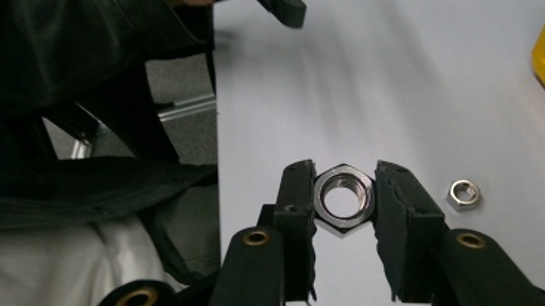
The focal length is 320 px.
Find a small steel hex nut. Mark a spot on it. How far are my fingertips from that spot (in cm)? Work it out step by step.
Where the fingertips would meet: pixel (338, 181), depth ~ 11.2 cm
Small steel hex nut: pixel (464, 194), depth ~ 24.3 cm
Forward = object depth - fingertip depth = 24.3 - 11.2 = 13.1 cm
Right of the fingertips ~ 10.6 cm
Down from the fingertips ~ 1.7 cm
Distance = sqrt(forward**2 + right**2 + down**2) = sqrt(13.1**2 + 10.6**2 + 1.7**2) = 16.9 cm
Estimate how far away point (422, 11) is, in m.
0.36
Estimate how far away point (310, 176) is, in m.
0.09
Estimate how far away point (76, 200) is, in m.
0.33
